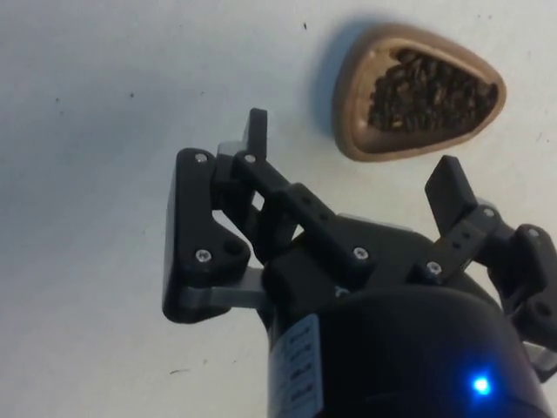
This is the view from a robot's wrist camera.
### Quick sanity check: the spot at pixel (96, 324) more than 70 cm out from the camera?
no

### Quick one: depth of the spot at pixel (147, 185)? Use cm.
approximately 32.7 cm

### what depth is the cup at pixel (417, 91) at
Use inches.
approximately 11.6 in

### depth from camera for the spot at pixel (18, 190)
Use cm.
approximately 31.9 cm

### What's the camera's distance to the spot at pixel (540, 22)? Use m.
approximately 0.288 m

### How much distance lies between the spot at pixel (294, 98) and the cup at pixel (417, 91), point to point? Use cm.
approximately 6.8 cm

